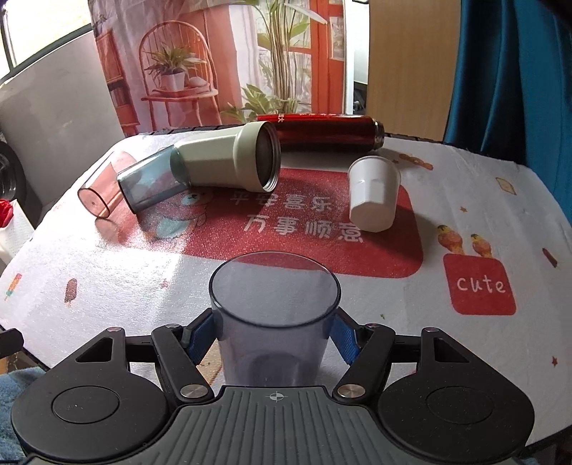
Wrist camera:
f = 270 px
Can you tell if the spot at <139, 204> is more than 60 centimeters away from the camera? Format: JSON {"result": false}
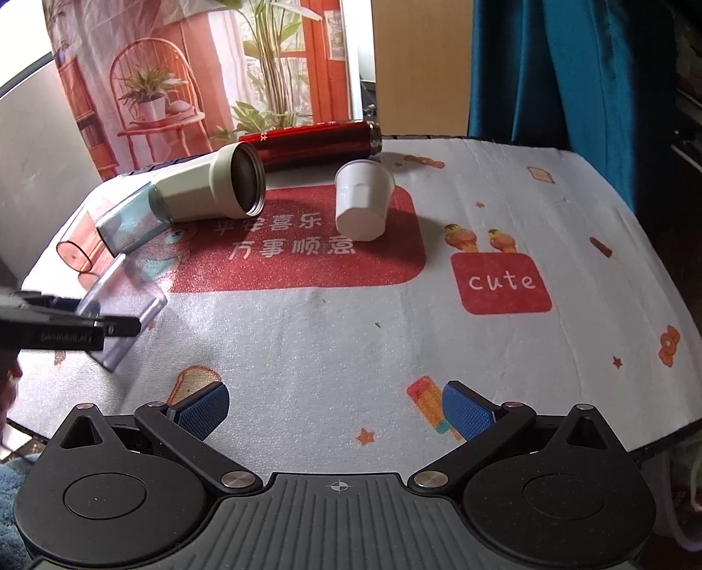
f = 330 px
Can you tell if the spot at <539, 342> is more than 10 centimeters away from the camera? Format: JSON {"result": true}
